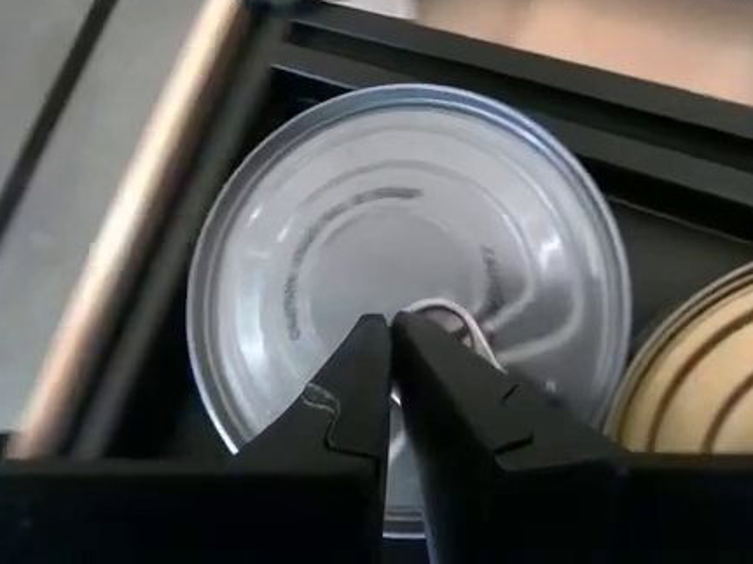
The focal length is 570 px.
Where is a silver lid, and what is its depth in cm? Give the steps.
Location: (411, 198)
Edges: (191, 275), (621, 244)
Apparent size = √((621 - 191)² + (275 - 244)²) = 431 px
Actual size ≈ 9.4 cm
Depth = focal length · actual size / apparent size = 570 · 9.4 / 431 = 12.4 cm
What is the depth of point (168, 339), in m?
0.148
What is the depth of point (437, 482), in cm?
8.0
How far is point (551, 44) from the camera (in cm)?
13.1
